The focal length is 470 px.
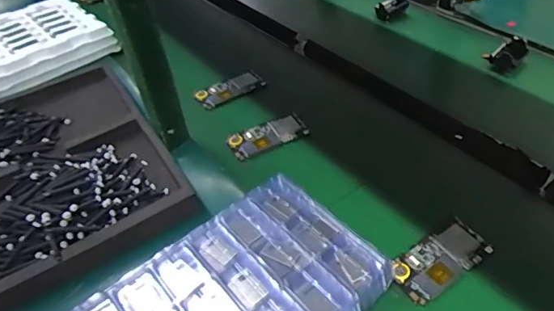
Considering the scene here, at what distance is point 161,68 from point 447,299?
18.48 inches

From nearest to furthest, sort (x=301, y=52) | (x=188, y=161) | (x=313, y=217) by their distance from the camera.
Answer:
1. (x=313, y=217)
2. (x=188, y=161)
3. (x=301, y=52)

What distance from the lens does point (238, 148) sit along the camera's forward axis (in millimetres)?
752

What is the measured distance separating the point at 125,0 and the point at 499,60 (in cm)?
64.1

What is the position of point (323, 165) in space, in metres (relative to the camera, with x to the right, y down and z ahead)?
(0.074, 0.015, 0.728)

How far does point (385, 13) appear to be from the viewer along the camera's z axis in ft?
3.333

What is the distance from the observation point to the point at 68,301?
1.971ft

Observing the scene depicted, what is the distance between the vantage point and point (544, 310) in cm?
58.1

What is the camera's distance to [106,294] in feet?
1.782

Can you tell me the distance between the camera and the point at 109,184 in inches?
26.27

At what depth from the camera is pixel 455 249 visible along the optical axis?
54.2 cm

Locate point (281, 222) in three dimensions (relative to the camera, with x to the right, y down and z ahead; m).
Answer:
(0.008, 0.081, 0.574)

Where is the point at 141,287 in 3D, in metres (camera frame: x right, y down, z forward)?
(-0.148, 0.146, 0.553)

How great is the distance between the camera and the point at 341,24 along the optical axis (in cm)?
124.7

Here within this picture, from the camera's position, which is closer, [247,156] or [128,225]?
[128,225]

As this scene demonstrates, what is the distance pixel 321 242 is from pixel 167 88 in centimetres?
31.4

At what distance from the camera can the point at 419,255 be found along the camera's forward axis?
0.546 meters

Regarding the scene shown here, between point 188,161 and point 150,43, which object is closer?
point 150,43

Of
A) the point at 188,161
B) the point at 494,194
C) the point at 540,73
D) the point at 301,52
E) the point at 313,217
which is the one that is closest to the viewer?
the point at 313,217

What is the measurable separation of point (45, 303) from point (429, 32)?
866mm

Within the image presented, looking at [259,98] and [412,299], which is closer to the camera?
[412,299]

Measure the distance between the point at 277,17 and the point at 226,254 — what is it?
0.805 metres

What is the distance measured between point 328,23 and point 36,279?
0.920m
